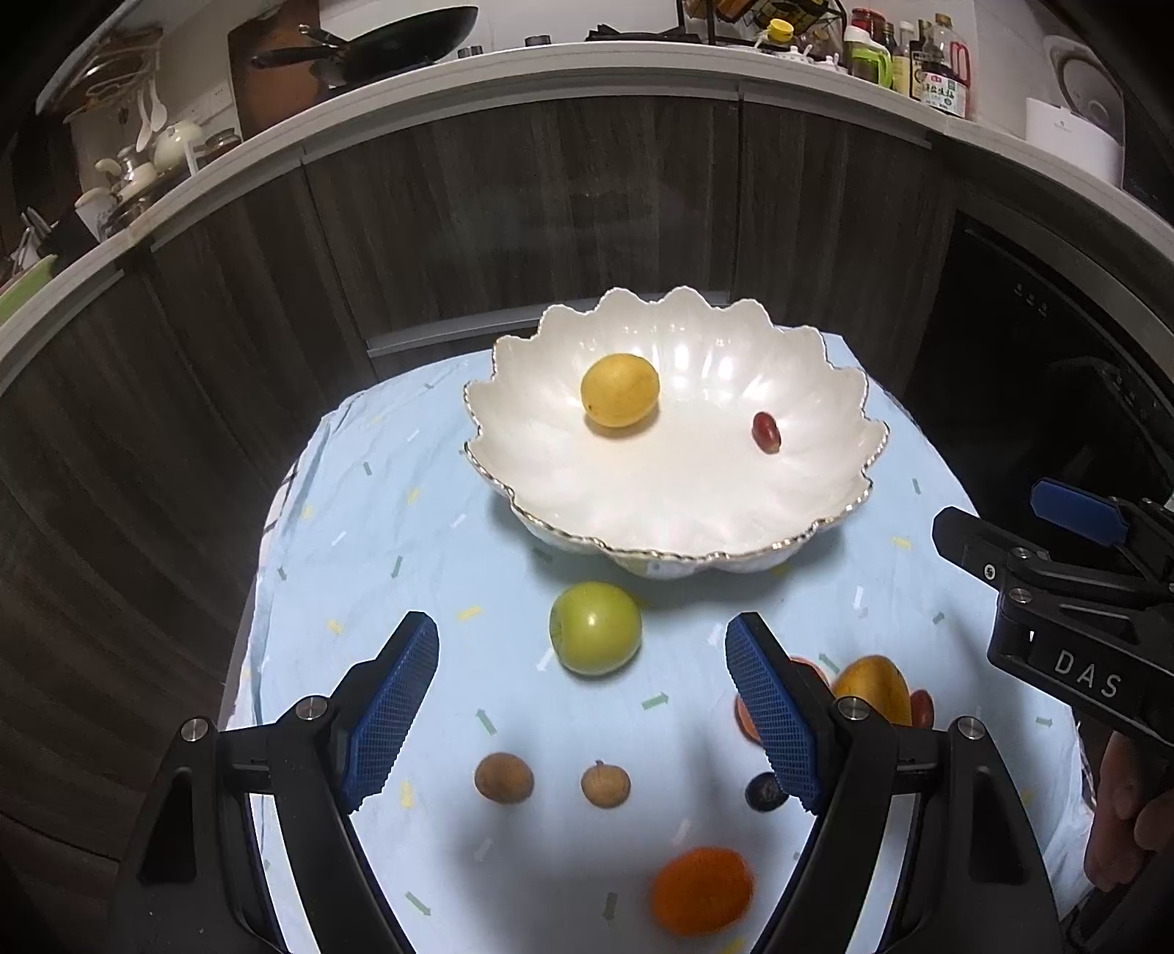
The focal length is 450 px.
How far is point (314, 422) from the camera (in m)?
0.73
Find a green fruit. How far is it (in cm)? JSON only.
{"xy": [593, 617], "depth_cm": 21.0}
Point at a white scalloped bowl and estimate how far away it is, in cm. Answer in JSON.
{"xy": [682, 494], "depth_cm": 30.0}
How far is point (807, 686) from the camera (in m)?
0.08
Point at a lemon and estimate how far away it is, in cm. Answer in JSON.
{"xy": [621, 385], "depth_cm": 31.3}
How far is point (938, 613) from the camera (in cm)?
21.7
